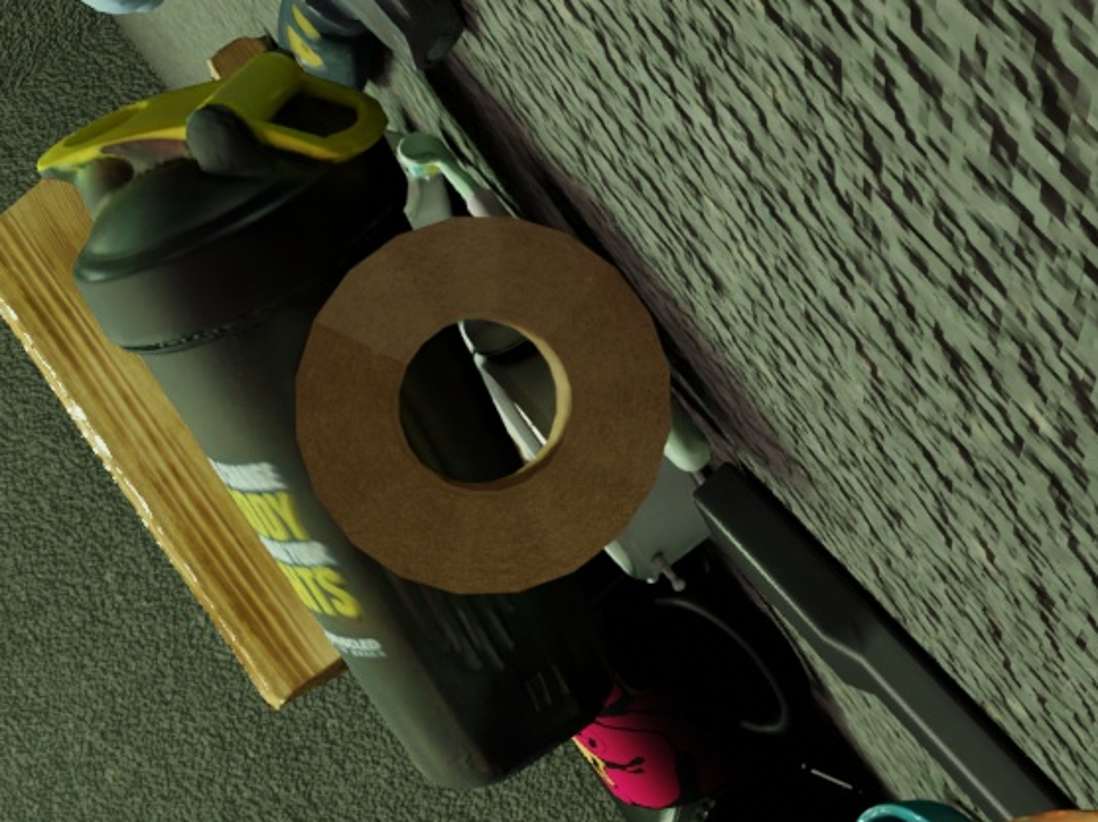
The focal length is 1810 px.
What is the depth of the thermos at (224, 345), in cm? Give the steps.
Opposite edges: (181, 88), (475, 787)
Physical size across the view ~ 22.2 cm
Size in pixels = sqrt((475 - 181)**2 + (787 - 88)**2) = 758 px
Depth = focal length * physical size / size in pixels = 1810 * 22.2 / 758 = 53.0 cm
